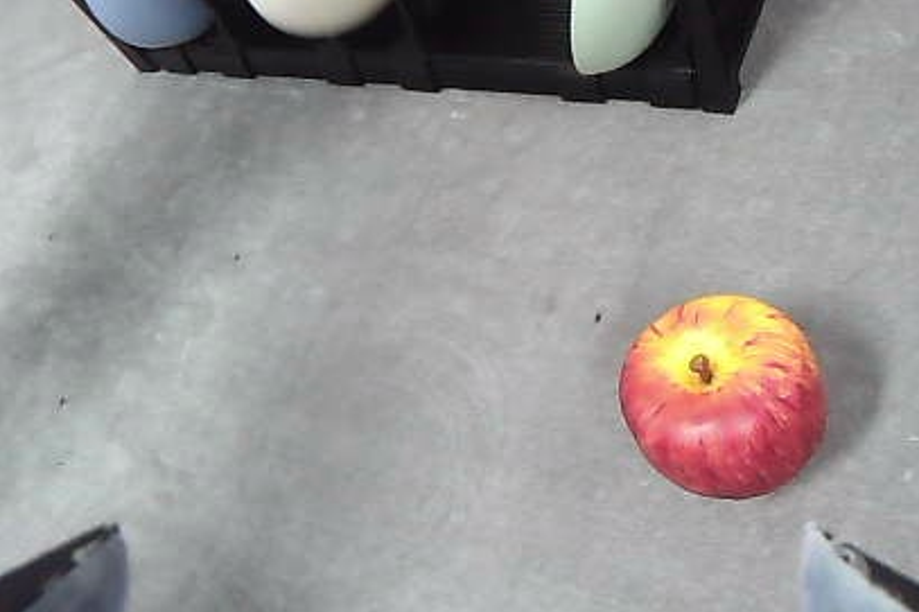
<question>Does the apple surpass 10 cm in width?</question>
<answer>no</answer>
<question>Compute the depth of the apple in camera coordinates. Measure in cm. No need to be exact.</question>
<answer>~35 cm</answer>
